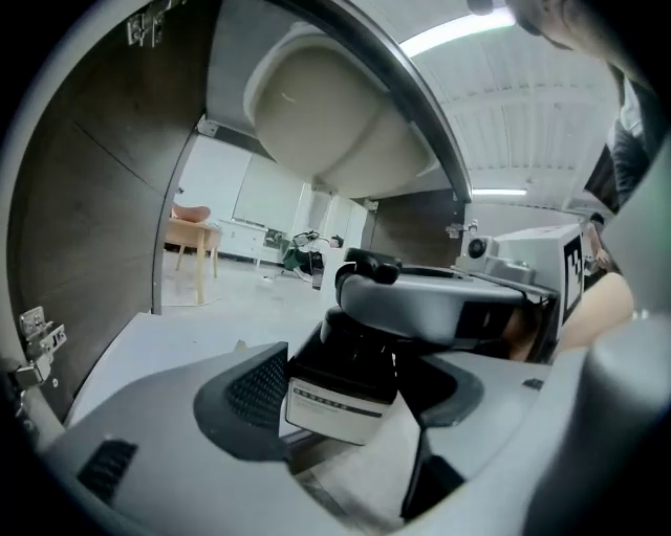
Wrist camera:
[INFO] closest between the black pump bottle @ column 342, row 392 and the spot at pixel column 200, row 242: black pump bottle @ column 342, row 392
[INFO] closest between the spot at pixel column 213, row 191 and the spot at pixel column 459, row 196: spot at pixel column 459, row 196
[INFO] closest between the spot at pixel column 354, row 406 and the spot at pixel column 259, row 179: spot at pixel column 354, row 406
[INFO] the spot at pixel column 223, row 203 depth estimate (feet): 10
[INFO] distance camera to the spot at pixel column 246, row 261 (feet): 10
